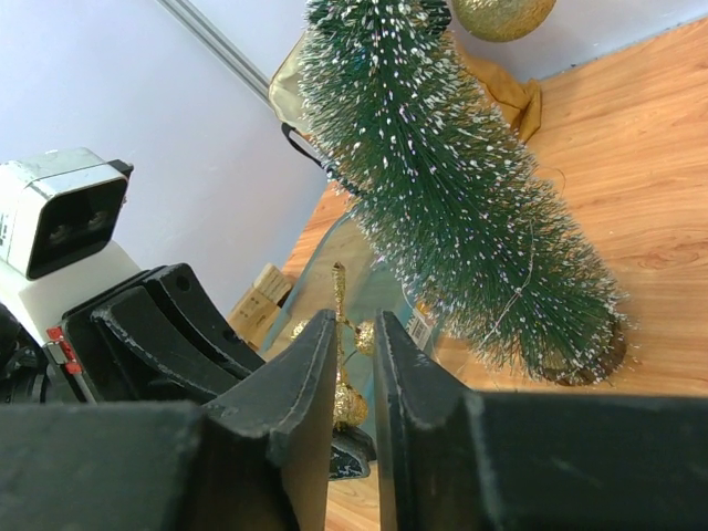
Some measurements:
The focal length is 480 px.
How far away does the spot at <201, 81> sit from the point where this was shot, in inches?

about 37.3 in

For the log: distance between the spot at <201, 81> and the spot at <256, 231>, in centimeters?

about 32.0 cm

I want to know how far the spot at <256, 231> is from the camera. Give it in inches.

about 39.3 in

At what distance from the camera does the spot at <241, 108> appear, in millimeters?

about 997 mm

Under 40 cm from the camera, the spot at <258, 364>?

yes

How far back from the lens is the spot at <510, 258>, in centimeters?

about 25.5 cm

